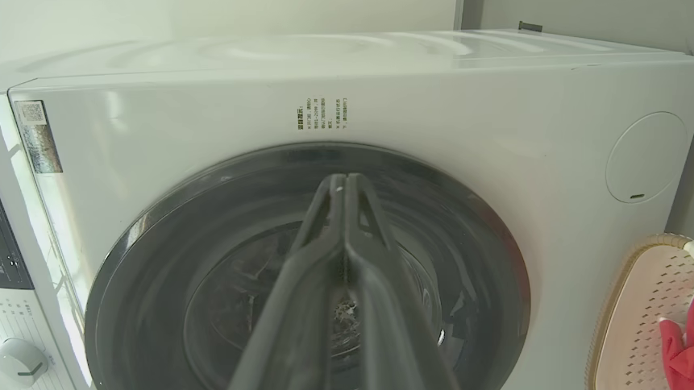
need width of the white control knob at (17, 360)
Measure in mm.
57 mm
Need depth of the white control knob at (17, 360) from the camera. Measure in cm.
44.3 cm
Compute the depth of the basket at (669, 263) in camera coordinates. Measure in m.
0.409 m
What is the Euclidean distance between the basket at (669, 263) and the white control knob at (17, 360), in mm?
727 mm
